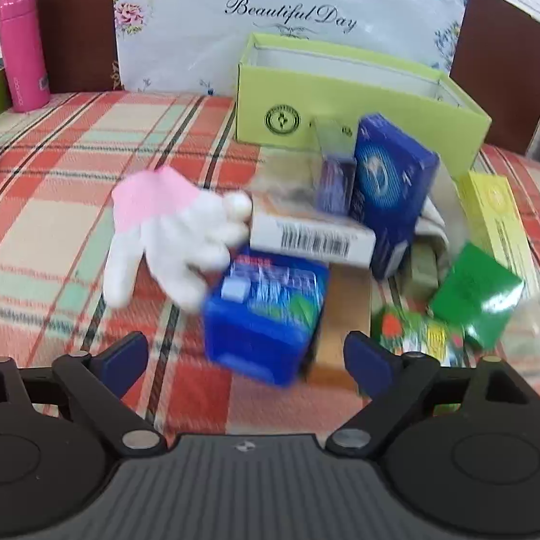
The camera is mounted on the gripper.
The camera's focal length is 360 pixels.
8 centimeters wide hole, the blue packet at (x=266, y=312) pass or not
Yes.
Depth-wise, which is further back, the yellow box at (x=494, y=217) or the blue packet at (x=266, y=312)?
The yellow box is the farther one.
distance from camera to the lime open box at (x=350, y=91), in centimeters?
The camera is 31.1 centimeters from the lime open box at (x=350, y=91).
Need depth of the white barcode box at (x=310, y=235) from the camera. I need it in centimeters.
Close to 18.3 centimeters.
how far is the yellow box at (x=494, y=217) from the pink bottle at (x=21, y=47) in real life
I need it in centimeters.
Somewhere around 60.3 centimeters.
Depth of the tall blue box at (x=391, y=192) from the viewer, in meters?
About 0.211 meters from the camera.
